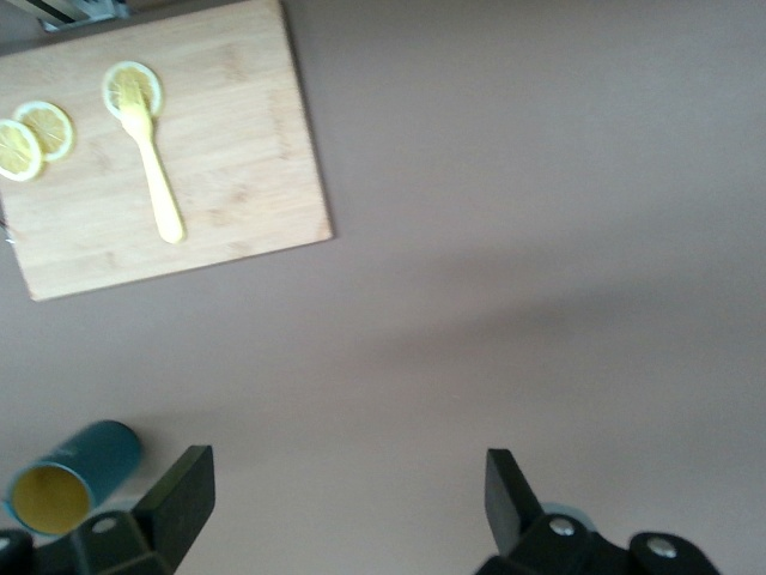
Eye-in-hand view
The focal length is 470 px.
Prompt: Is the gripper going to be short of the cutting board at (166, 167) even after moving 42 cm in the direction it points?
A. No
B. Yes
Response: A. No

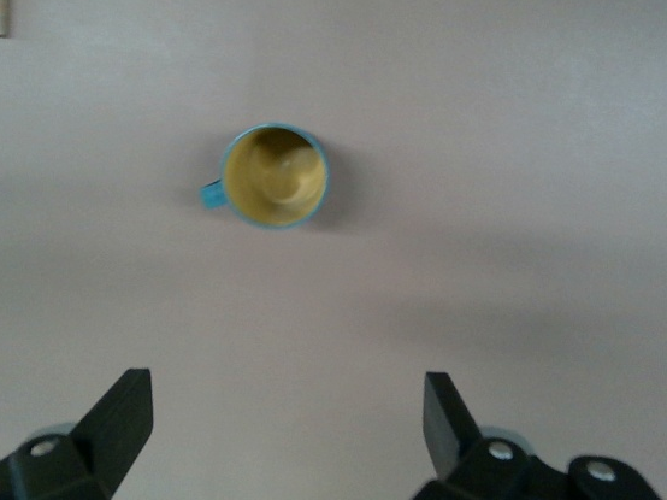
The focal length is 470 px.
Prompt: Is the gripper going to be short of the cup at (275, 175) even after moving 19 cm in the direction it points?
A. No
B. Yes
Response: B. Yes

